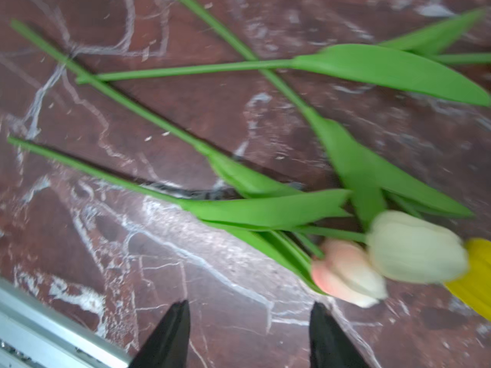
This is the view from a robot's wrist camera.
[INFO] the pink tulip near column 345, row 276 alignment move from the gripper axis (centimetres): right 5.8 / down 3.4
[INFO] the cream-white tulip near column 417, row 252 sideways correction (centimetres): right 9.2
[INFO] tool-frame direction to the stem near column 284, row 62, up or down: up
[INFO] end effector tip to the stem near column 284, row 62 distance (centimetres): 15.2
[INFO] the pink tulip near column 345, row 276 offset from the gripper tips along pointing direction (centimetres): 4.8
